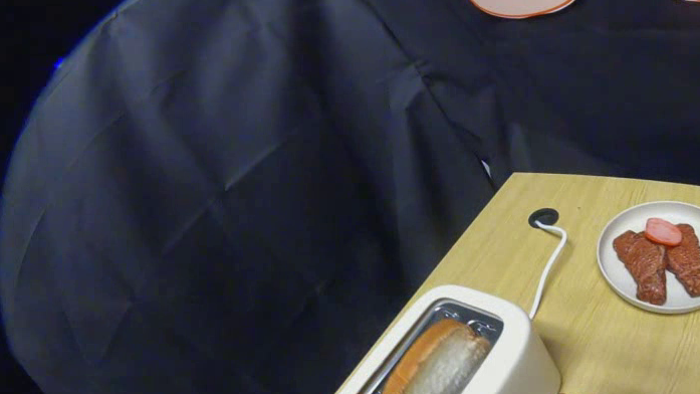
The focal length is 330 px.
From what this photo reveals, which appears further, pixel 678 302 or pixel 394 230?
pixel 394 230

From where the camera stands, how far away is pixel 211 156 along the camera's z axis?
0.708 metres

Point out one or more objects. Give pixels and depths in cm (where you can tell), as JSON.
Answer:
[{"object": "small pink slice", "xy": [664, 231], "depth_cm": 28.2}, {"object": "white cord", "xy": [549, 265]}]

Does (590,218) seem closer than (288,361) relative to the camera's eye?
Yes

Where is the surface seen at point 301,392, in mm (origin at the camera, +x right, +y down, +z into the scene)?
(-184, 586, 765)

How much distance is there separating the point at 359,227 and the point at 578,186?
560 mm

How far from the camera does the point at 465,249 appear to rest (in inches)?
22.33

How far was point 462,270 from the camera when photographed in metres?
0.523

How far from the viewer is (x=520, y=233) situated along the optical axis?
0.508 m

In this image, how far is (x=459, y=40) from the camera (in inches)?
28.70

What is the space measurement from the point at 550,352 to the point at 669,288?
18.2 centimetres

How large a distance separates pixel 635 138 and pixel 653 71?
0.192 meters

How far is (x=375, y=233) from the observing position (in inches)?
35.77

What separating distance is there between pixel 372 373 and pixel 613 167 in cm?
73.3

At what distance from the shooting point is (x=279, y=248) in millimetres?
785

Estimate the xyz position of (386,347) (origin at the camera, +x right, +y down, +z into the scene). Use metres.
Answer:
(0.025, 0.152, 0.266)

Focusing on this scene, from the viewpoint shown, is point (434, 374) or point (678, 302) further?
point (678, 302)

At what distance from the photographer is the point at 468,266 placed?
52.2 centimetres
